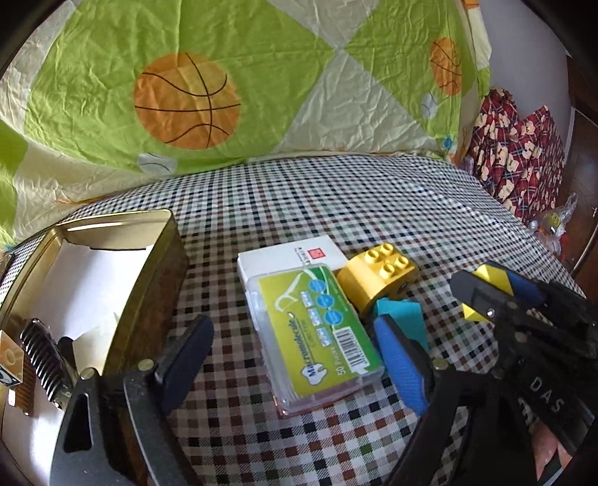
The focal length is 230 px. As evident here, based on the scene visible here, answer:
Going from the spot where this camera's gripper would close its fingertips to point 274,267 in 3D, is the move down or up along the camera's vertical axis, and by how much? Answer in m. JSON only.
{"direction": "up", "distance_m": 0.027}

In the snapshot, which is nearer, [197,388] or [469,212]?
[197,388]

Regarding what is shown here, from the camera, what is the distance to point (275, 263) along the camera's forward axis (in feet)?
0.533

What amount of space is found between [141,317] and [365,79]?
445 mm

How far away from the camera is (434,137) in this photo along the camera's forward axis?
1.355ft

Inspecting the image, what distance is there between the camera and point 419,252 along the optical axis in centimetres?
21.2

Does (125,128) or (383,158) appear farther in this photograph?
(383,158)

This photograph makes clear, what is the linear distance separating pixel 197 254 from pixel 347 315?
0.502 ft

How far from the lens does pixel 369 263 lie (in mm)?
148

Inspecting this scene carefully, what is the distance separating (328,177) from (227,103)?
187 mm

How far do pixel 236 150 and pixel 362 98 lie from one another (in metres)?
0.239

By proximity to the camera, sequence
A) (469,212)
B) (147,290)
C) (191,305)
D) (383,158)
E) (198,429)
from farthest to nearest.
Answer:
(383,158), (469,212), (191,305), (147,290), (198,429)

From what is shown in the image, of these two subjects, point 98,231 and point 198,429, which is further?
point 98,231

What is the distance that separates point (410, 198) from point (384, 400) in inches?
11.11

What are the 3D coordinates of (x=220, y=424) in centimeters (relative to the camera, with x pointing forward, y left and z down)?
(10.0, 4.1, 9.7)

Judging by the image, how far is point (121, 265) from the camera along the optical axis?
18.0 centimetres

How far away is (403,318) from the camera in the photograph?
0.122 metres

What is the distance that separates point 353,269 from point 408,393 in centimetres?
9.2

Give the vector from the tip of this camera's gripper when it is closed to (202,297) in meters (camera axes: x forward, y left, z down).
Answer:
(0.038, 0.071, -0.002)

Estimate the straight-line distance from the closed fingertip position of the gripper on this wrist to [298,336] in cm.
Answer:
2.9

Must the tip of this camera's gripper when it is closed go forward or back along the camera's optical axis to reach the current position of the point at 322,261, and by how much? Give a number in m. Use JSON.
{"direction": "forward", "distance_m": 0.033}

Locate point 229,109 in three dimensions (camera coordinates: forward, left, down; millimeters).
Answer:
(269, 90, -209)

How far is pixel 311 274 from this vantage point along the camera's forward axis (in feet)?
0.431

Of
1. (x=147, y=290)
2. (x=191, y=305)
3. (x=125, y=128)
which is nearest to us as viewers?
(x=147, y=290)

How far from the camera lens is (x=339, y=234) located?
229 mm

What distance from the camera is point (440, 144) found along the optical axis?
427 mm

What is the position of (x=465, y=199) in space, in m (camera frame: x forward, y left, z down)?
(0.314, -0.309, -0.100)
